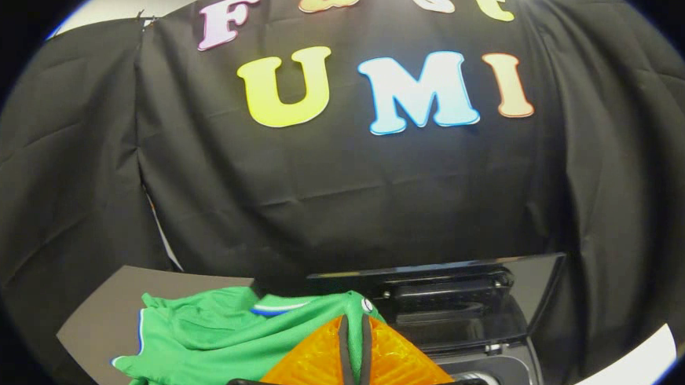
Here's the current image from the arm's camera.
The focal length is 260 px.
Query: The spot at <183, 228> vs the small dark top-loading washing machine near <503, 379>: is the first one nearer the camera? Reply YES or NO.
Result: NO
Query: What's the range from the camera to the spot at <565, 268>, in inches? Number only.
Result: 26.6
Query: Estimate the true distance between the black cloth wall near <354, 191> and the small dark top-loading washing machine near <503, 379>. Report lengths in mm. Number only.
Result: 755
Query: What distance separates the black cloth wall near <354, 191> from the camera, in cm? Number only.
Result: 87.1
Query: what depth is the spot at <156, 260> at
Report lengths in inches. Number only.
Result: 32.0
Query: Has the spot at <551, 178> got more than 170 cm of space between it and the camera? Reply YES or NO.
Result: NO
